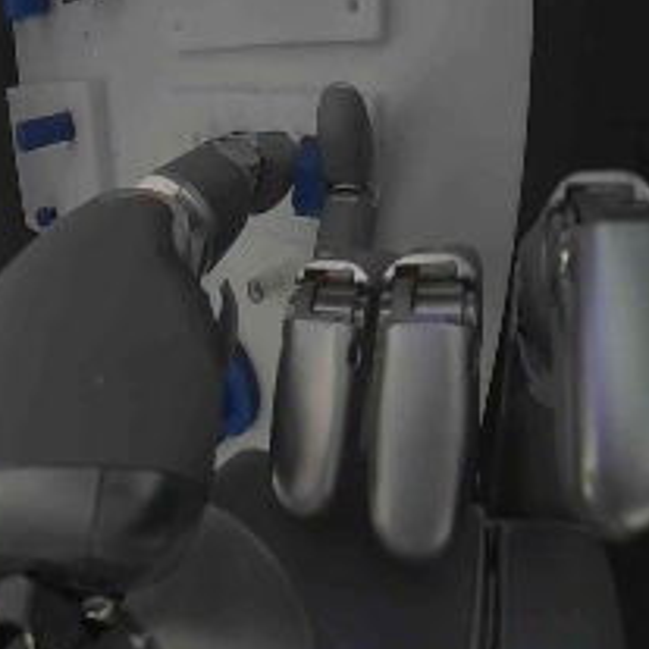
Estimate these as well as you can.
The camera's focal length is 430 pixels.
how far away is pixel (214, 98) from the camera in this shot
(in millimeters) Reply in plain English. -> The camera is separated from pixel (214, 98) by 170 millimeters.
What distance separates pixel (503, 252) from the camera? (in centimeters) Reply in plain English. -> Pixel (503, 252) is at a depth of 14.5 centimeters.
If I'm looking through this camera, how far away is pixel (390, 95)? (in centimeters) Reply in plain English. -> The distance from the camera to pixel (390, 95) is 14.3 centimeters.
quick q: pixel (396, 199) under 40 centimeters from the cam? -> yes
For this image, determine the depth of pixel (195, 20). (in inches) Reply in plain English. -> In camera coordinates, pixel (195, 20) has a depth of 6.2 inches.
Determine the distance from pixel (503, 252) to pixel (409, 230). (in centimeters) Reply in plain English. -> The distance from pixel (503, 252) to pixel (409, 230) is 3.6 centimeters.
